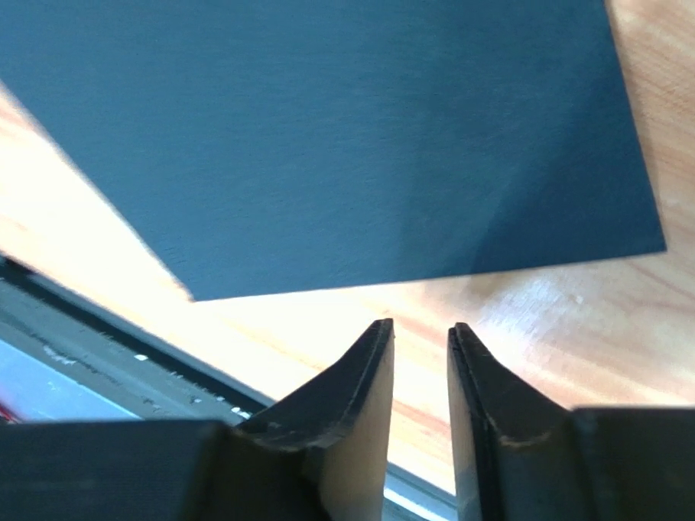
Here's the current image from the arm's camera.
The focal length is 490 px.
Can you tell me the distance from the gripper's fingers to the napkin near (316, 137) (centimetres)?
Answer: 6.2
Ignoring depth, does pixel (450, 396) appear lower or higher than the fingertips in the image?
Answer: lower
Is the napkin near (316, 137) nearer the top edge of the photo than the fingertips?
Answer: yes
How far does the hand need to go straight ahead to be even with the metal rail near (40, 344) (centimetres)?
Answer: 11.4
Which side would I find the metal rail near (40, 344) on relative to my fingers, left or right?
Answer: left
